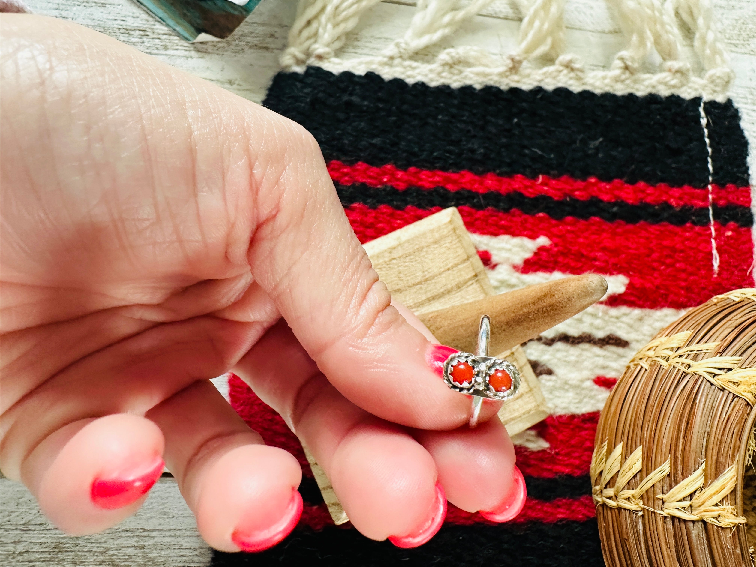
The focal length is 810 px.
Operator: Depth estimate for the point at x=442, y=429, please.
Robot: 158 mm
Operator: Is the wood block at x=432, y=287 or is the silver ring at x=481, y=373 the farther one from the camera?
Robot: the wood block
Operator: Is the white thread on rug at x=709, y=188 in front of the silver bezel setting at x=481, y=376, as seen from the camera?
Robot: no
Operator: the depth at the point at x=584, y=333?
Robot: 235 mm
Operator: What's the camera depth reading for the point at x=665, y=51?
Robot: 249 mm
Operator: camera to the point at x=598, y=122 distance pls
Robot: 245 mm
